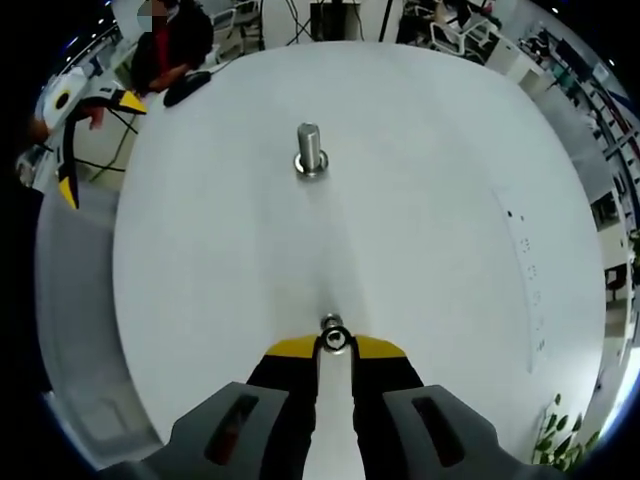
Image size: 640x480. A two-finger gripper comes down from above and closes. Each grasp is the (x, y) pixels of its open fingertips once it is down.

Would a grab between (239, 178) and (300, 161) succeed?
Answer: No

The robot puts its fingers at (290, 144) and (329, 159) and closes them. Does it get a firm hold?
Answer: Yes

